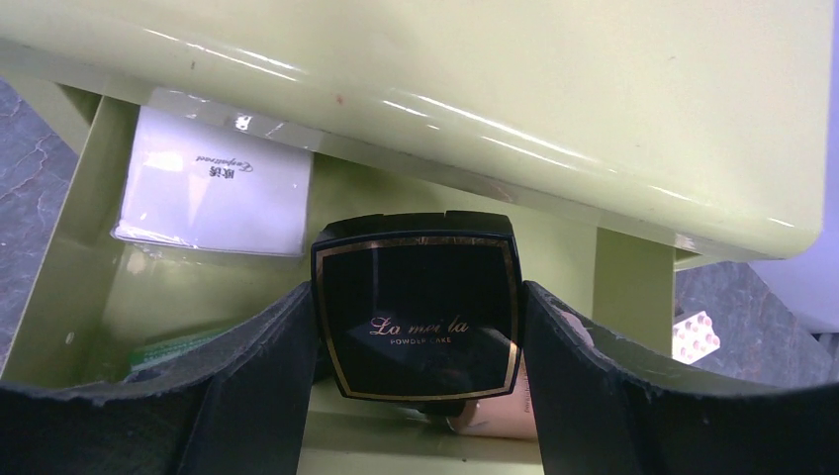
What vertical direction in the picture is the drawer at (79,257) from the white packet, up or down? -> down
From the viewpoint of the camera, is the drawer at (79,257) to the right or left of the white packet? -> left
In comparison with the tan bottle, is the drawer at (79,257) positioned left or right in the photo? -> left
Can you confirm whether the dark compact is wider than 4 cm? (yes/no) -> yes
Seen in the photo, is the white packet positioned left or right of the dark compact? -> left
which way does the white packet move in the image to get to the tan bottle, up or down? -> down
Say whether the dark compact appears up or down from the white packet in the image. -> down
